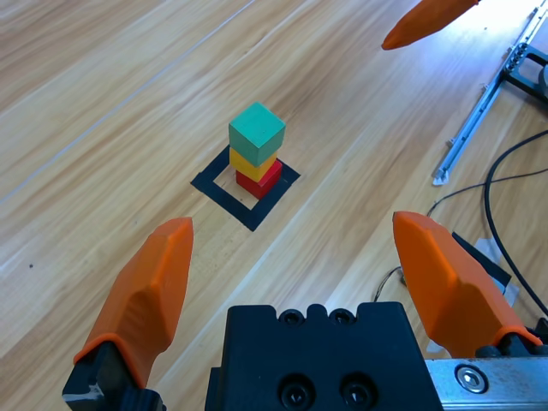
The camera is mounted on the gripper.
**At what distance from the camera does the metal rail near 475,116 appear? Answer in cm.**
Approx. 50.0 centimetres

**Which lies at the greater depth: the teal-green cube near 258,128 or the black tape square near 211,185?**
The black tape square

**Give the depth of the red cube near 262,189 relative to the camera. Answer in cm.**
Approx. 40.8 centimetres

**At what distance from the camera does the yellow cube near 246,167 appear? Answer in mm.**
Approx. 379 millimetres

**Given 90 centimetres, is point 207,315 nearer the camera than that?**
Yes

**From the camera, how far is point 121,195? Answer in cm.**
Approx. 41.4 centimetres

